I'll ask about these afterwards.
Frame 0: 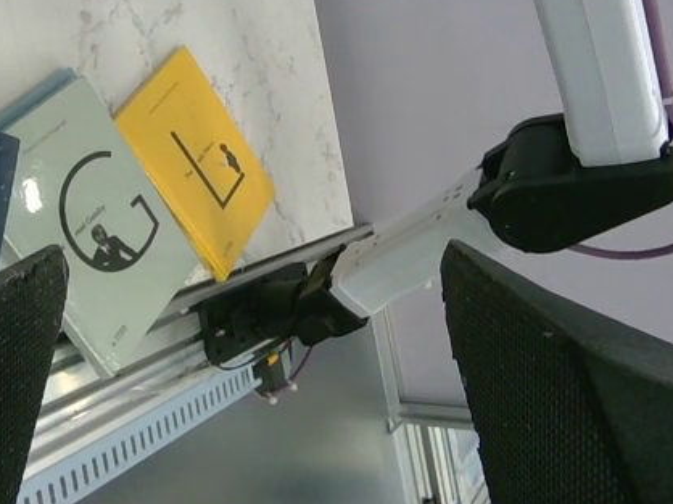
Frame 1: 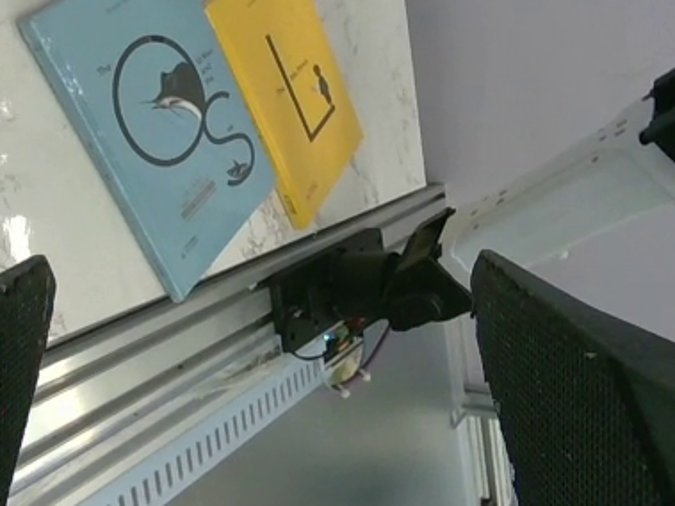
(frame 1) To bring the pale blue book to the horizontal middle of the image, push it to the right.
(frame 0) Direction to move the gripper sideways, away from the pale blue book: right.
